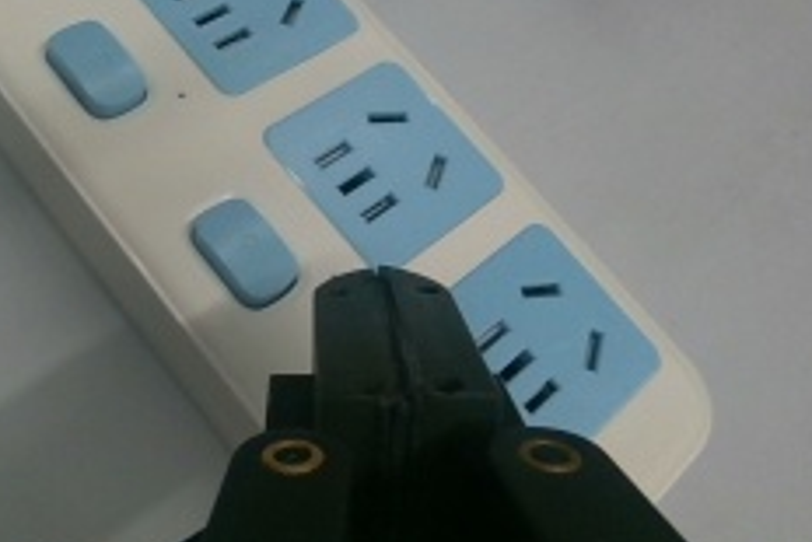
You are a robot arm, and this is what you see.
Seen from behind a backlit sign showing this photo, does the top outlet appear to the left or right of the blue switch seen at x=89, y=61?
left

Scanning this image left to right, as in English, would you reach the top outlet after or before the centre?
before

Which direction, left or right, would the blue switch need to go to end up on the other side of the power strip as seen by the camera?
right

